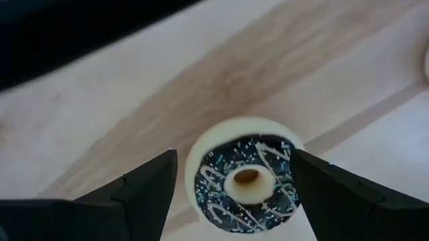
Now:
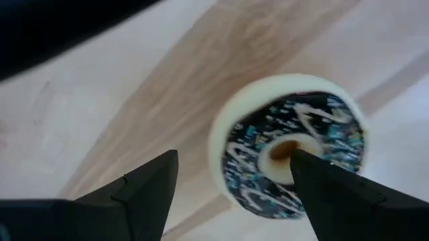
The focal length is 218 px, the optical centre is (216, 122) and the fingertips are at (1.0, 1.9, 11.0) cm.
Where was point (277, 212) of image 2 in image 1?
[236, 227]
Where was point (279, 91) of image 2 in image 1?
[247, 130]
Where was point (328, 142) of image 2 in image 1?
[279, 174]
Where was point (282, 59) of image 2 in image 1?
[252, 104]
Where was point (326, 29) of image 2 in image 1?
[287, 86]
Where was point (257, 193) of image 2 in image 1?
[220, 209]
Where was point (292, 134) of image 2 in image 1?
[253, 165]
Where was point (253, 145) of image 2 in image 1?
[221, 170]
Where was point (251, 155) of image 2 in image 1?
[219, 177]
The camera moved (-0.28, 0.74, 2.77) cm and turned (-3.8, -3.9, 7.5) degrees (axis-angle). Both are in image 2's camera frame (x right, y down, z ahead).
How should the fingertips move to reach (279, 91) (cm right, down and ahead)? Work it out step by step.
In image 1: (247, 130)
Lens distortion: small
Corrected for the turn = (247, 130) rotated by (3.8, 3.9, -7.5) degrees = (262, 110)
Parallax in y = 110 - 91 = 19 px
Pixels from centre = 110 - 122 = -12 px
Depth = (focal length * move down - pixels from centre * move ahead) / parallax = (218 * 0.74 - (-12) * 2.77) / 19 = (161.32 - (-33.24)) / 19 = 194.56 / 19 = 10.2 cm
Right of the camera = (x - centre x) * depth / focal length = (279 - 216) * 10.2 / 218 = 2.9 cm
Down from the camera = (y - centre y) * depth / focal length = (91 - 122) * 10.2 / 218 = -1.5 cm
From the fingertips = (right, down, depth) - fingertips = (2.9, -1.5, 10.2) - (1.0, 1.9, 11.0) = (1.9, -3.4, -0.8) cm
Would the fingertips close on that exact spot? no
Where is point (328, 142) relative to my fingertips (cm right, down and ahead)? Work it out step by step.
In image 1: (279, 174)
Lens distortion: small
Corrected for the turn = (279, 174) rotated by (3.8, 3.9, -7.5) degrees = (300, 150)
Parallax in x = 300 - 328 = -28 px
Pixels from centre = 300 - 216 = 84 px
Depth = (focal length * move right - pixels from centre * move ahead) / parallax = (218 * (-0.28) - 84 * 2.77) / (-28) = (-61.04 - 232.68) / (-28) = -293.72 / (-28) = 10.5 cm
Right of the camera = (x - centre x) * depth / focal length = (328 - 216) * 10.5 / 218 = 5.4 cm
Down from the camera = (y - centre y) * depth / focal length = (142 - 122) * 10.5 / 218 = 1.0 cm
From the fingertips = (right, down, depth) - fingertips = (5.4, 1.0, 10.5) - (1.0, 1.9, 11.0) = (4.4, -0.9, -0.5) cm
Would the fingertips close on that exact spot? maybe
